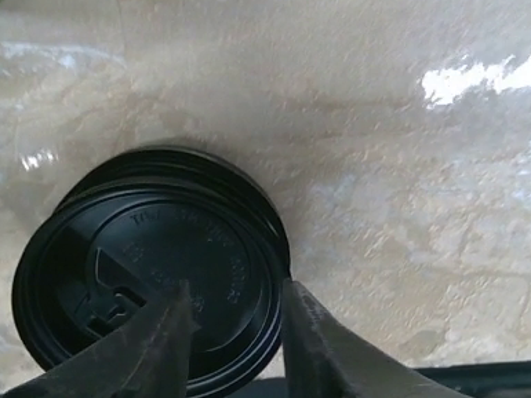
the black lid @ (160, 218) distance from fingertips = 4.6 cm
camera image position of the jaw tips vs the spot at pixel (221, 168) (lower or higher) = lower
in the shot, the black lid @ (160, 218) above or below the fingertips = above
